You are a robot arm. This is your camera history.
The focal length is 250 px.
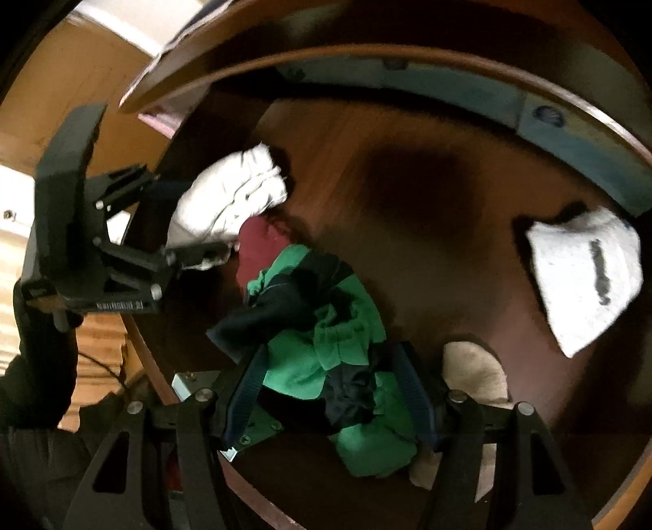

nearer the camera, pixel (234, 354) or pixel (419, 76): Pixel (234, 354)
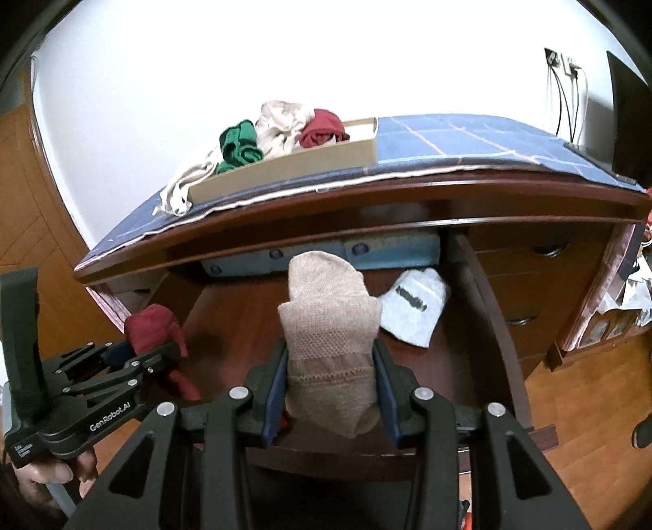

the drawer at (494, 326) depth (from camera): 15 centimetres
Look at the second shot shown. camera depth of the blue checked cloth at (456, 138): 27 centimetres
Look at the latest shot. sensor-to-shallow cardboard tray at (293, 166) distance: 24 centimetres
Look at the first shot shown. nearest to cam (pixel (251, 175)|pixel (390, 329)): Pixel (390, 329)
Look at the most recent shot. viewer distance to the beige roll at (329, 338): 10 centimetres
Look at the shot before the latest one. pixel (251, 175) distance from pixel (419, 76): 16 centimetres
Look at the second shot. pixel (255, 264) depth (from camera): 38 centimetres
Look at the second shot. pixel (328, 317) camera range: 10 centimetres
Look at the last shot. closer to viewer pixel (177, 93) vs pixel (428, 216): Pixel (428, 216)
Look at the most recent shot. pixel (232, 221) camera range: 23 centimetres
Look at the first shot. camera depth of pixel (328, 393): 11 centimetres
